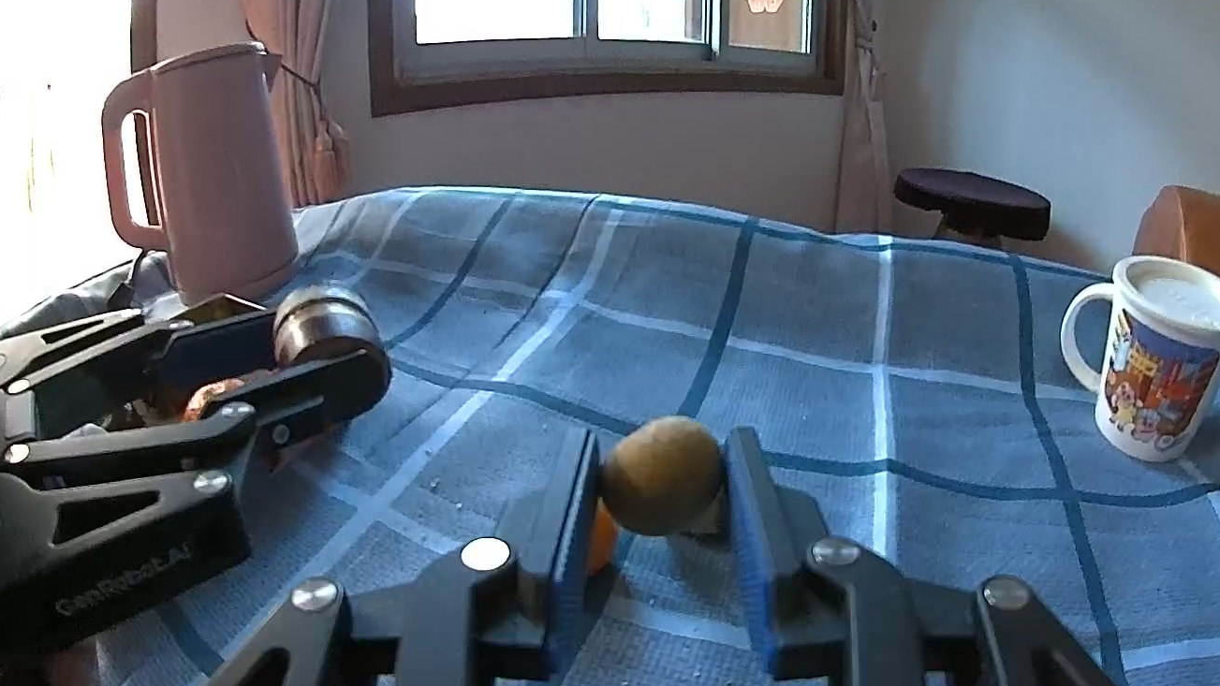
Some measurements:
Could you estimate how far the pink electric kettle is from the camera? -> 37.2cm.
Looking at the picture, what's the actual width of the round yellow-brown fruit? -> 2.7cm.
